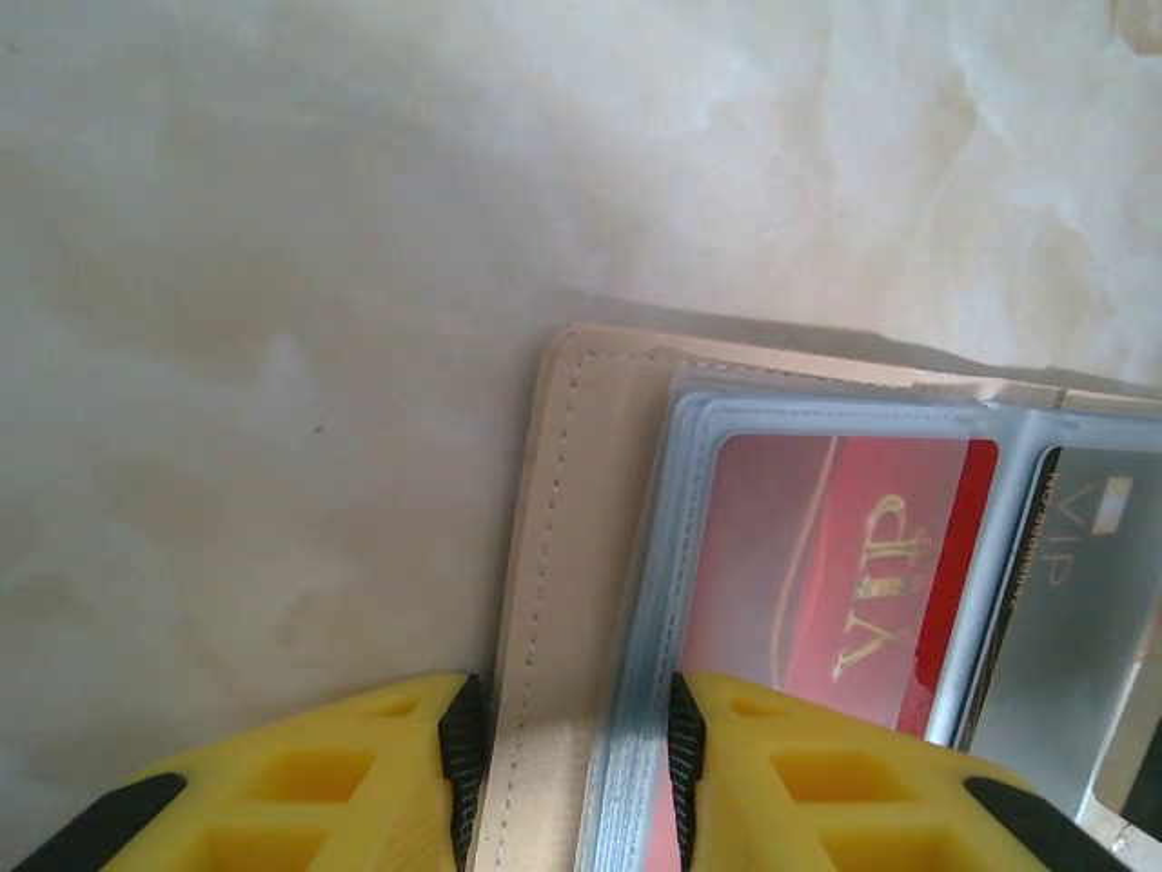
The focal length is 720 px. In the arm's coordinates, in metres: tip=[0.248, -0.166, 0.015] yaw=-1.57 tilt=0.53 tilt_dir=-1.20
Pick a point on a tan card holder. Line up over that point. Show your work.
Tan card holder: at (603, 386)
Spot straight below the gripper: (575, 702)
Error right in the image ≈ 0.004 m
Error up in the image ≈ 0.041 m
Image right, in the arm's axes = (cos(yaw), sin(yaw)) = (cos(-1.57), sin(-1.57)) = (0.001, -1.000)
Image up, in the arm's axes = (-sin(yaw), cos(yaw)) = (1.000, 0.001)
Move = error right * image right + error up * image up = 0.004 * (0.001, -1.000) + 0.041 * (1.000, 0.001) = (0.041, -0.004) m
Target = tip + move = (0.248, -0.166) + (0.041, -0.004) = (0.289, -0.170) m
Distance to move = sqrt(0.041^2 + (-0.004)^2) = 0.041 m
Lined up before moving (within 0.02 m)? 0.041 >= 0.02, so no
